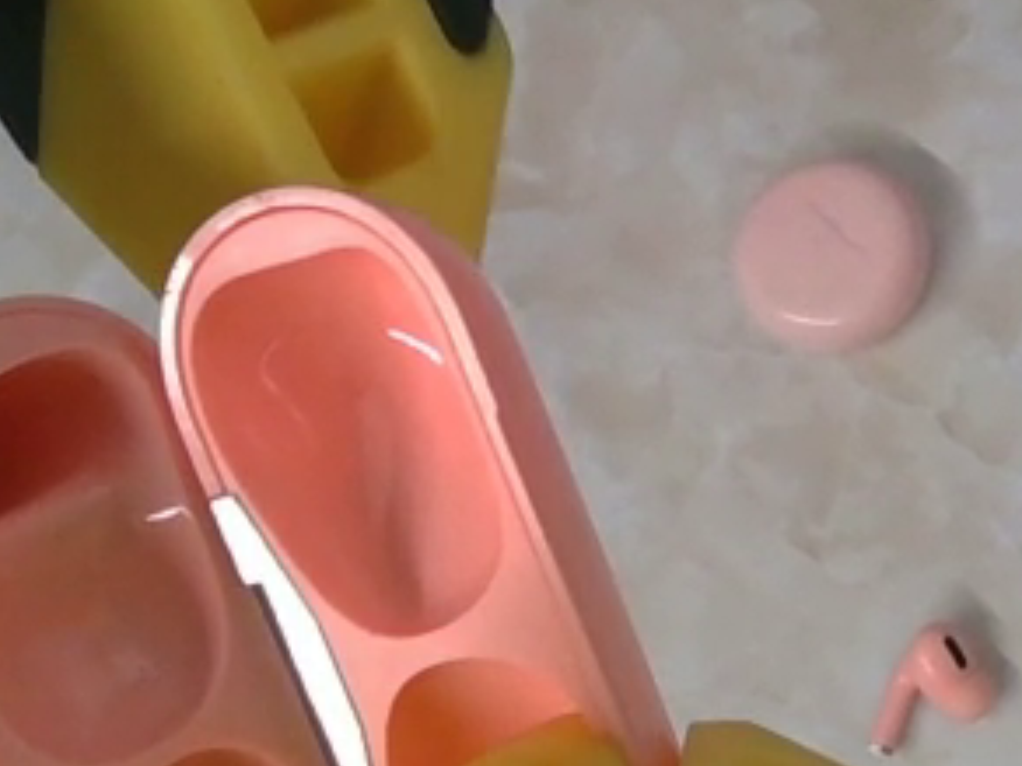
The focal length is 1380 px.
Q1. Starting from the middle of the photo, should the arm slide left or right to touch the salmon charging case at (183, 596)?
A1. Left

Q2. To group a napkin with the pink disc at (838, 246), which side of the photo, right or left, should it be placed on?
A2. Right

